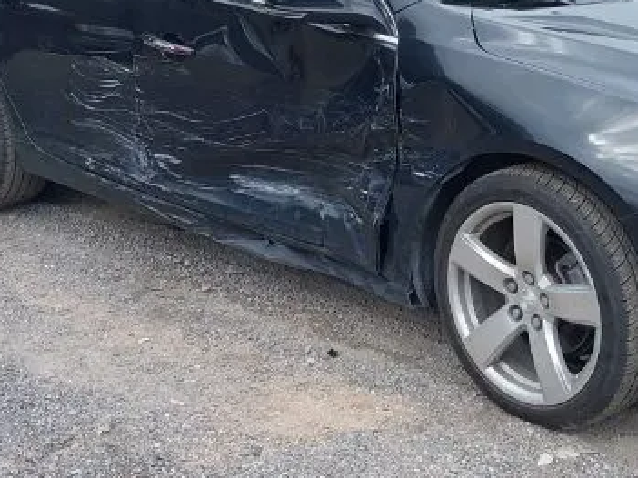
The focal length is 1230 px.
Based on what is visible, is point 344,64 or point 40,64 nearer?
point 344,64

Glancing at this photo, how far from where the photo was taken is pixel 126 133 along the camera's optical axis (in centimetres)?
456

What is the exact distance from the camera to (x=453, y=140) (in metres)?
3.44

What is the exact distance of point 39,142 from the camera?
503 cm

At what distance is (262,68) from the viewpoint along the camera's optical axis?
398cm

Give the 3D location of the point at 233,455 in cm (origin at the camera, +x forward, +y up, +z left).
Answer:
(345, -58, 22)

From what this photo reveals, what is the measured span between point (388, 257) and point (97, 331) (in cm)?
113

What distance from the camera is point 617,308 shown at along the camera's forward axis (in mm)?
3137

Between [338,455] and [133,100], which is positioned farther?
[133,100]

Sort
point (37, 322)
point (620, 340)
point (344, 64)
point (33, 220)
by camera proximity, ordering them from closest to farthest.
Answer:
point (620, 340), point (344, 64), point (37, 322), point (33, 220)

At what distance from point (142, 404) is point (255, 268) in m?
1.12

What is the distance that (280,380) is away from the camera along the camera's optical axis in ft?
12.7

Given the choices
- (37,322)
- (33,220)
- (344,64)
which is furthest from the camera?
(33,220)

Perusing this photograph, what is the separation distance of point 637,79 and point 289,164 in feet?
4.04

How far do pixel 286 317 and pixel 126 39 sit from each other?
3.75ft

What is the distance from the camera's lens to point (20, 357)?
4.13 m

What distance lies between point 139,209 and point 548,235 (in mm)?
1880

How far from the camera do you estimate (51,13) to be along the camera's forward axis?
478 centimetres

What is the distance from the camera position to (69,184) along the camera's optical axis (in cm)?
497

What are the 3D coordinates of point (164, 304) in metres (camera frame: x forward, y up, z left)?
(4.51, -0.23, 0.54)

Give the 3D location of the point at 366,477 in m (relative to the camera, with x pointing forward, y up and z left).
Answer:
(3.31, -0.62, -0.13)

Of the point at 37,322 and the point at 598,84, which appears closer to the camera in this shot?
the point at 598,84

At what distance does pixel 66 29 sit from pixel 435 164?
72.9 inches
